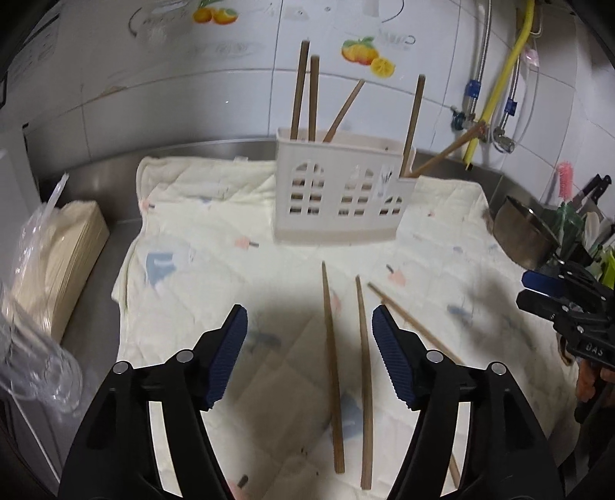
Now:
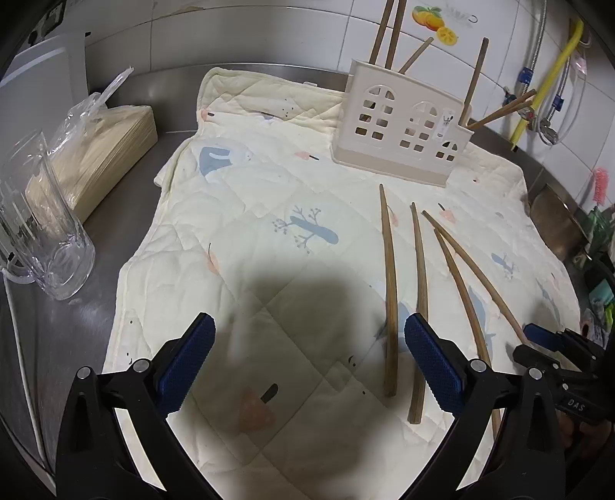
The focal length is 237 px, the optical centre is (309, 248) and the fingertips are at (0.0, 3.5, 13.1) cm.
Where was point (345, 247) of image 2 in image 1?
[288, 347]
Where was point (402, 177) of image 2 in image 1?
[347, 244]
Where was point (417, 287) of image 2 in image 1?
[361, 375]
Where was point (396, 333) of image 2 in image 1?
[340, 423]
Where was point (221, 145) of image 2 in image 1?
[164, 248]
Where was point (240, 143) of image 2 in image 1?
[182, 239]
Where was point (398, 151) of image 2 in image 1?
[338, 220]
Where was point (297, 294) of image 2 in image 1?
[251, 402]
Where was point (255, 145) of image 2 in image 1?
[197, 240]
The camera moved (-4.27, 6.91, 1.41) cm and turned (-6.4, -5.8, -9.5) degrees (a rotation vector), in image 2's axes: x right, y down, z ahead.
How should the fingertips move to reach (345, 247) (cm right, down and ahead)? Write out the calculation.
In image 1: (288, 347)
Lens distortion: too large to triangulate
Depth by eye ≈ 20.7 cm
Right of the camera = (x - centre x) · depth / focal length = (345 - 309) · 20.7 / 237 = 3.1 cm
Down from the camera = (y - centre y) · depth / focal length = (247 - 248) · 20.7 / 237 = -0.1 cm
From the fingertips = (right, down, depth) - fingertips = (3.1, -0.1, 20.7) - (0.0, 3.5, 13.1) = (3.1, -3.6, 7.6) cm
Would closing now pinch that exact spot? no
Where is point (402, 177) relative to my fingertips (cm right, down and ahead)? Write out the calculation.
In image 1: (347, 244)
Lens distortion: too large to triangulate
Depth by eye ≈ 31.1 cm
Right of the camera ≈ 13.3 cm
Down from the camera ≈ -10.1 cm
From the fingertips = (right, down, depth) - fingertips = (13.3, -10.1, 31.1) - (0.0, 3.5, 13.1) = (13.3, -13.6, 18.0) cm
Would closing now pinch that exact spot? no
